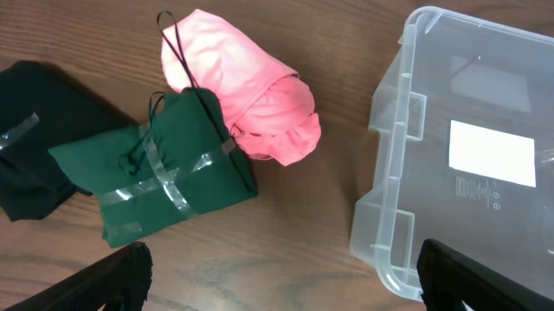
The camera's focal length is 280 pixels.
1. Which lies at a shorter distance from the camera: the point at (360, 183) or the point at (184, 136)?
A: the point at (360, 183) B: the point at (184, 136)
B
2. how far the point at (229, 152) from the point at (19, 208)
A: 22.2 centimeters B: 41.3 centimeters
A
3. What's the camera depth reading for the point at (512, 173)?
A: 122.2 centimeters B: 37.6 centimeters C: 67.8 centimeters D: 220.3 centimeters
B
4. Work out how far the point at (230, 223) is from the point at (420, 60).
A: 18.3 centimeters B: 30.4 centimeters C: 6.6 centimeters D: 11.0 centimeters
B
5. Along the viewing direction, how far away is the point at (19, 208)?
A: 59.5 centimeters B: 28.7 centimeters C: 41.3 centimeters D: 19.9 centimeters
B
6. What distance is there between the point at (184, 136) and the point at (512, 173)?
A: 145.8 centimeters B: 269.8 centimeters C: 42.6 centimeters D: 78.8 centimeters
C
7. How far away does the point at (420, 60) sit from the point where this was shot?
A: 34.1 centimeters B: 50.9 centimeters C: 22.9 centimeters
A
